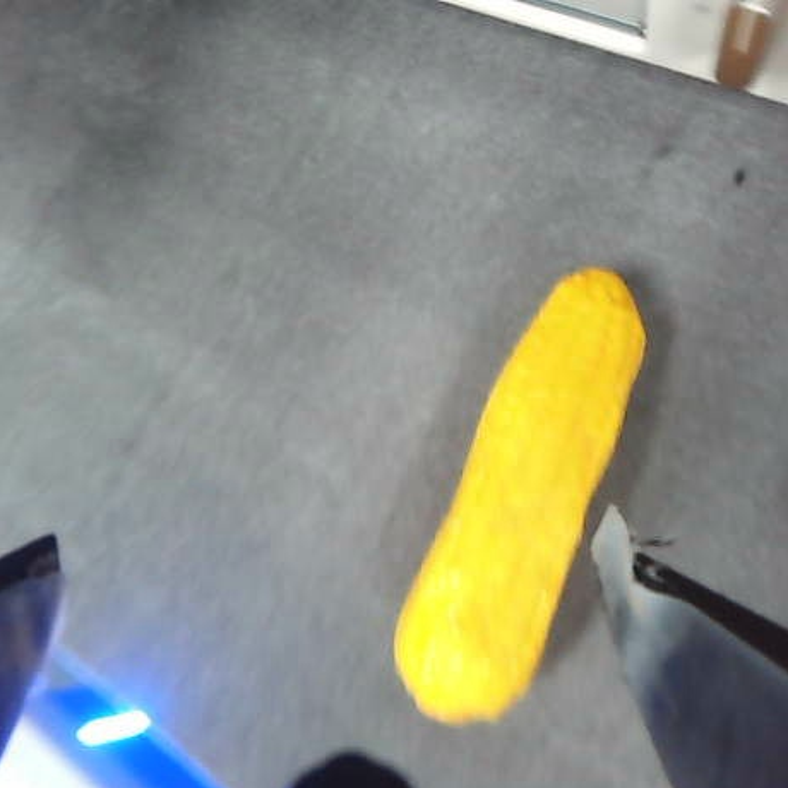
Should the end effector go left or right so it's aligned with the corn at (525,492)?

Confirmed: right.

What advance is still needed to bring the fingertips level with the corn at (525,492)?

The corn at (525,492) is 7.7 centimeters ahead.

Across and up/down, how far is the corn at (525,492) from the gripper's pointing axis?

The gripper should go 5.2 centimeters right and 2.7 centimeters down.

